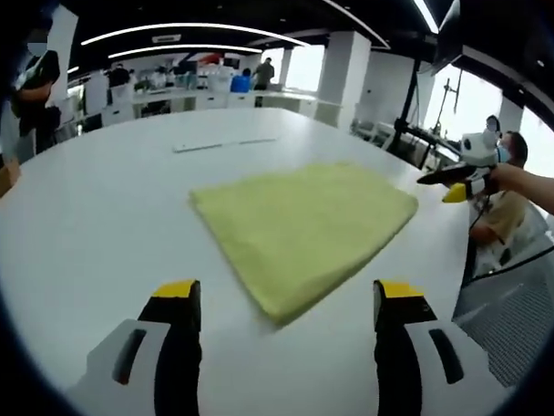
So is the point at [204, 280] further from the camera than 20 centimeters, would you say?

no

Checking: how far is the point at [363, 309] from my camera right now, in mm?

around 159 millimeters

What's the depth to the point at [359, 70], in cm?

around 332.3 centimeters

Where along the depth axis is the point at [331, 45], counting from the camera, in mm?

around 3231 millimeters

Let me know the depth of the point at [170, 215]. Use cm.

around 23.4 centimeters

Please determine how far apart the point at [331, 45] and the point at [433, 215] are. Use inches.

around 193.0 inches

